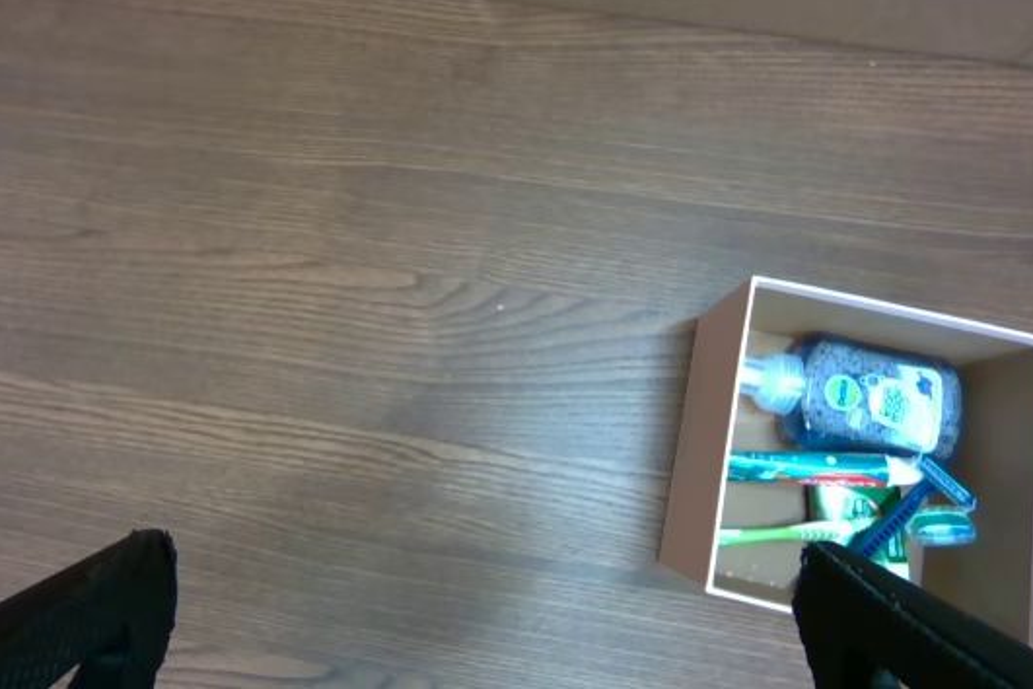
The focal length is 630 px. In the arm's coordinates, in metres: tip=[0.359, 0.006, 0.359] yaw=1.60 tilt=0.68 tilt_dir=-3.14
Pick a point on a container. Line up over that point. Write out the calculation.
Container: at (709, 456)
Going straight down, the gripper lands at: (482, 503)
Offset right in the picture ≈ 0.140 m
Offset up in the picture ≈ 0.031 m
Picture right, in the arm's axes = (cos(yaw), sin(yaw)) = (cos(1.60), sin(1.60)) = (-0.029, 1.000)
Picture up, in the arm's axes = (-sin(yaw), cos(yaw)) = (-1.000, -0.029)
Move = offset right × picture right + offset up × picture up = 0.140 × (-0.029, 1.000) + 0.031 × (-1.000, -0.029) = (-0.035, 0.139) m
Target = tip + move = (0.359, 0.006) + (-0.035, 0.139) = (0.324, 0.145) m
Length of the move = √((-0.035)² + 0.139²) = 0.143 m
Lined up before moving (within 0.02 m)? 0.143 ≥ 0.02, so no
